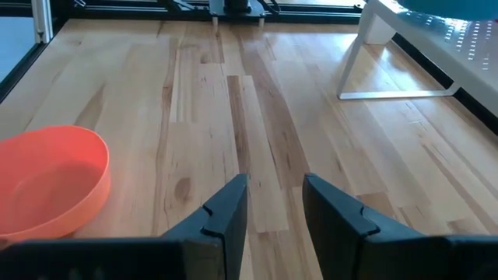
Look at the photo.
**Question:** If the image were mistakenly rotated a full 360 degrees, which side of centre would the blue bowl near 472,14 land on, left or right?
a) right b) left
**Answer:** a

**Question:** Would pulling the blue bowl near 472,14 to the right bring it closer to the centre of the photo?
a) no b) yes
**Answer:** a

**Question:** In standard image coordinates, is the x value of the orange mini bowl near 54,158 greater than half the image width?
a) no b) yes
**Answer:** a

